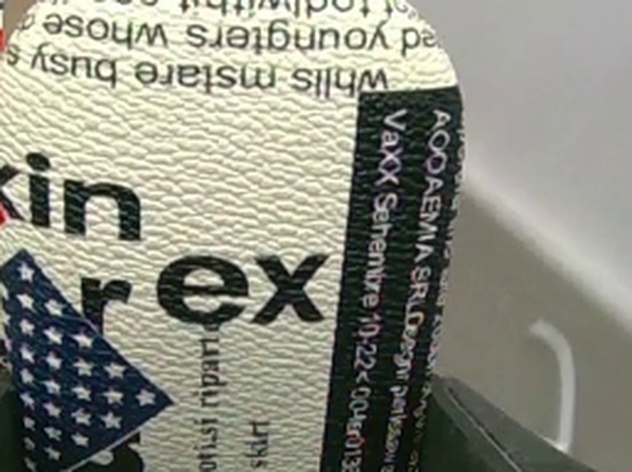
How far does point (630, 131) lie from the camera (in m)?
0.721

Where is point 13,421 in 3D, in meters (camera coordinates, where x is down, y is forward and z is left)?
(0.027, 0.134, 0.043)

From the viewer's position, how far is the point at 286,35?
0.361 feet

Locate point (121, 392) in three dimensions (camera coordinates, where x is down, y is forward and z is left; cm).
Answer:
(2.0, 12.4, 2.5)

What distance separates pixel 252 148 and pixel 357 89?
14 millimetres

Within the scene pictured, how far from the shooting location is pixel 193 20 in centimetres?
10.9

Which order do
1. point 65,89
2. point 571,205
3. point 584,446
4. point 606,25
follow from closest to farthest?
point 65,89, point 584,446, point 606,25, point 571,205

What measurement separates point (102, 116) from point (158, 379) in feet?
0.115

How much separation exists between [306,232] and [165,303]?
0.020 meters

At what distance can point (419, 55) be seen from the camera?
4.45 inches

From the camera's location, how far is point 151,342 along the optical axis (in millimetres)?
121

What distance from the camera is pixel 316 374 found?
12.4cm

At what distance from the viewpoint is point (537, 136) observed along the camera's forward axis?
2.564 ft

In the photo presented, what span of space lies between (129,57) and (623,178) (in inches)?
26.64

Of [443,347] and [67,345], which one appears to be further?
[443,347]

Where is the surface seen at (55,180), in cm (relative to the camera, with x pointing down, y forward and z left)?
(-0.7, 11.3, 3.1)

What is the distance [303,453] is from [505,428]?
0.090ft

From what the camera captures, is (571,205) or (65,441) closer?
(65,441)

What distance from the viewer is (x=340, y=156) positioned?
0.113m

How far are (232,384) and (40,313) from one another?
2.6 cm

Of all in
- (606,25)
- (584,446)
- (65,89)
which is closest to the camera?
(65,89)

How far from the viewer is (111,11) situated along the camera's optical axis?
10.8cm
